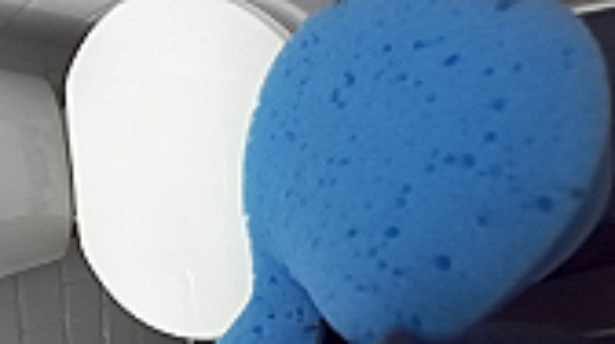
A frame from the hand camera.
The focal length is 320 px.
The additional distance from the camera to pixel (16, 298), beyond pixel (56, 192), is 12.3 cm.
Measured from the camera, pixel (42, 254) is 56.6 cm away.
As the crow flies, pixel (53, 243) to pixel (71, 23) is 41.4 cm.
